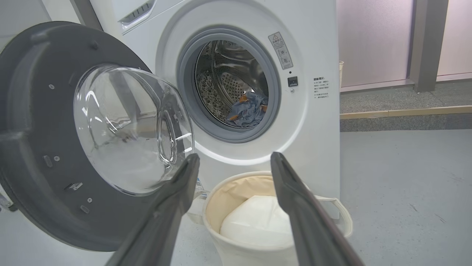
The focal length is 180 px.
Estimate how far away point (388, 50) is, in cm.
100.2
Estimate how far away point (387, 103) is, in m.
0.952
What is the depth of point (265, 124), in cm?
52.3
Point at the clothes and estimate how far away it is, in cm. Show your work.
Position in the image: (249, 111)
Edges: (239, 127), (256, 93)
Apparent span = √((256 − 239)² + (127 − 93)²) = 38 px
Actual span ≈ 13.8 cm
Depth = focal length × actual span / apparent span = 180 × 13.8 / 38 = 65.4 cm
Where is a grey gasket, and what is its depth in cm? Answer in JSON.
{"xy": [274, 96], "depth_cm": 47.0}
